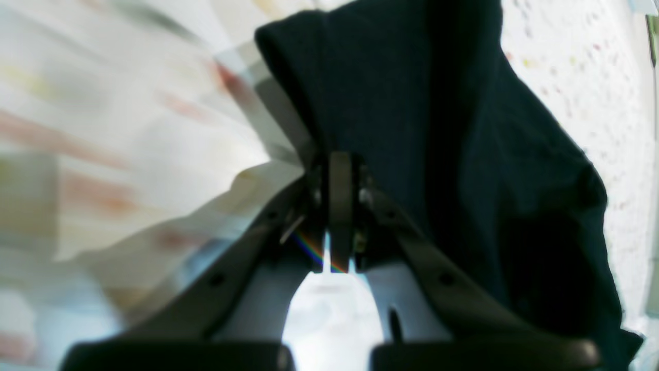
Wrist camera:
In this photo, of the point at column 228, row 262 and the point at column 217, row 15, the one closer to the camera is the point at column 228, row 262.
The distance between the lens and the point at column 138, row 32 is 8.7cm.
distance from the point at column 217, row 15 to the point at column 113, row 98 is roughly 4.6cm
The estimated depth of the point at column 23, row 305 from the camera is 7.6cm.
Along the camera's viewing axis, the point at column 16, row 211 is 7.4cm out.
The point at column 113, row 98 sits 8.4cm from the camera.
